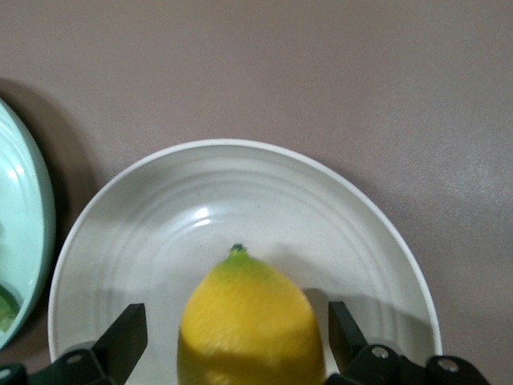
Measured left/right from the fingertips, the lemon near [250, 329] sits 0.7 centimetres right.
